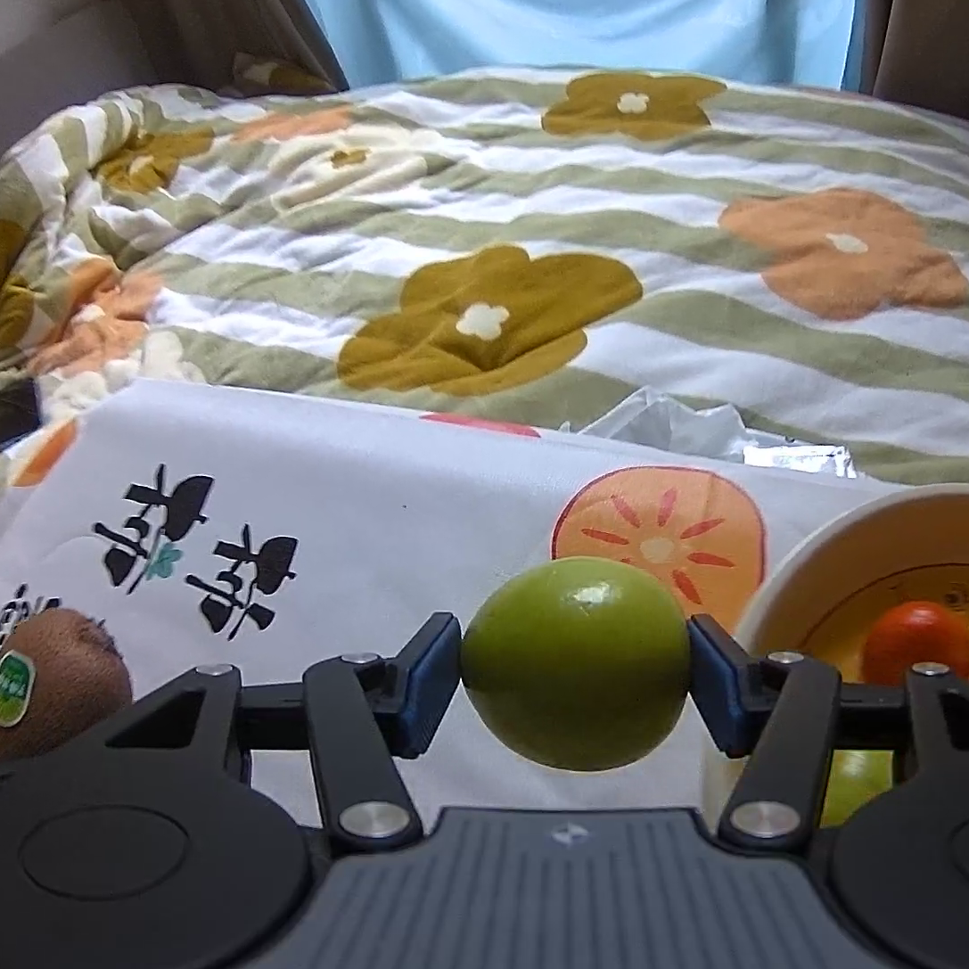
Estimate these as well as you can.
Query: the green apple near <575, 655> how wide
a) 1.4 cm b) 4.4 cm c) 2.5 cm
Result: b) 4.4 cm
